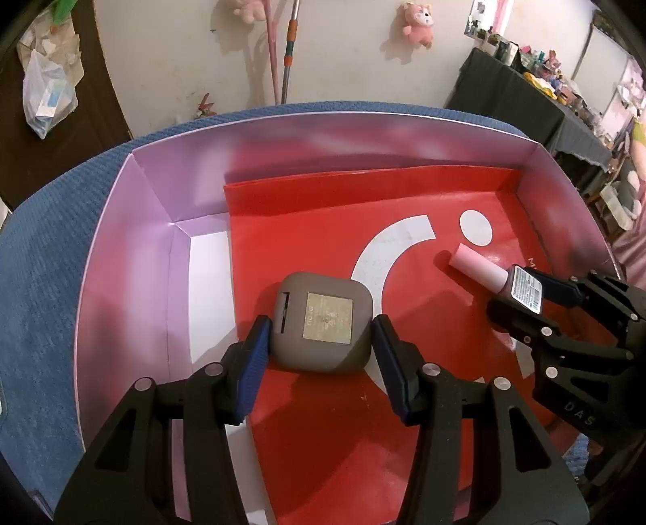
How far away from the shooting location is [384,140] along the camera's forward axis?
0.14 m

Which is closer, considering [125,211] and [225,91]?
[125,211]

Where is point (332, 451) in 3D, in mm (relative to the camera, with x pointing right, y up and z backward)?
(6, -96, -97)

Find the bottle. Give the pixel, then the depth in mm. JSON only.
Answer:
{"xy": [505, 279], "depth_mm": 130}

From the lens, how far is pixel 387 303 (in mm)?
138

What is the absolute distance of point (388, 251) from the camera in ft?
0.50

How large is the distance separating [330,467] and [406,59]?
1.43m

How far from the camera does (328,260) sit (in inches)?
5.82

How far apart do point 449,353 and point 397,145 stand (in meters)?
0.13

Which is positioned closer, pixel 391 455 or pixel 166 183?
pixel 391 455

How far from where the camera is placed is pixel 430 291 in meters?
0.14

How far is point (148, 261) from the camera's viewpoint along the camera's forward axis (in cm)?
11.9

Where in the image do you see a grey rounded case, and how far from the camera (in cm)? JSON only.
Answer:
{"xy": [319, 321], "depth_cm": 10.8}

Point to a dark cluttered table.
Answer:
[525, 93]

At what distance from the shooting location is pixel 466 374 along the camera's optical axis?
0.12 m

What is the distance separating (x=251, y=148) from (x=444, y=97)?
1532 millimetres

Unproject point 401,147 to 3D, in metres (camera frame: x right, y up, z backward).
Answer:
(0.051, 0.070, -0.142)

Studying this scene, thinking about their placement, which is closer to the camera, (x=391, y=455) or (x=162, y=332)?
(x=391, y=455)

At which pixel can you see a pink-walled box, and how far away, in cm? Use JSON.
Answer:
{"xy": [154, 226], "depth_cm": 12.7}

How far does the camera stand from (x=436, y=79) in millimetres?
1005

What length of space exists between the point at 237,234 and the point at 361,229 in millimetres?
79
